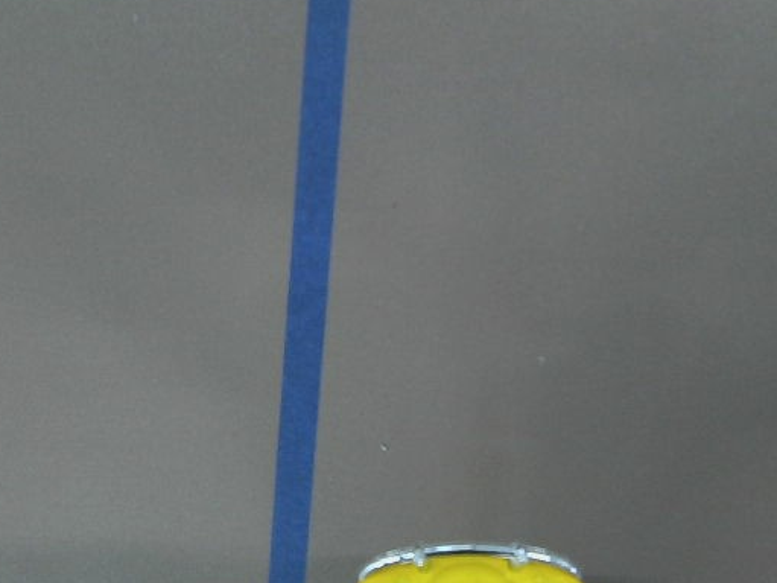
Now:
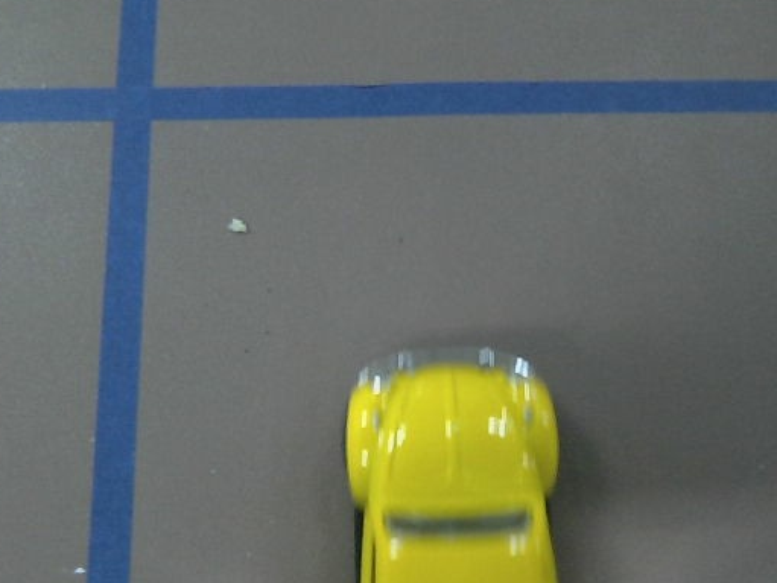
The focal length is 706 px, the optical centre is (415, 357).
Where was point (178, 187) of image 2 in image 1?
out of view
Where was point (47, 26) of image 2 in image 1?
out of view
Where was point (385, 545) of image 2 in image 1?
out of view
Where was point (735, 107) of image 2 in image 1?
out of view
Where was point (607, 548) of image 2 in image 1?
out of view
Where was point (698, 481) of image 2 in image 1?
out of view
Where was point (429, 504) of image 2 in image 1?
out of view
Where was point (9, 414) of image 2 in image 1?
out of view
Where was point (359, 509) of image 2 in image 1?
out of view
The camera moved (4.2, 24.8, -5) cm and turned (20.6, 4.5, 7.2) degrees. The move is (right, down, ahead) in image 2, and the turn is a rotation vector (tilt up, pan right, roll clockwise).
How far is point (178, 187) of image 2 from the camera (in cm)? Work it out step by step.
Same point in image 1: out of view, so can't triangulate
Depth by eye: about 19.1 cm
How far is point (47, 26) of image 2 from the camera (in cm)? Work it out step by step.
Same point in image 1: out of view, so can't triangulate
Depth by eye: about 20.0 cm
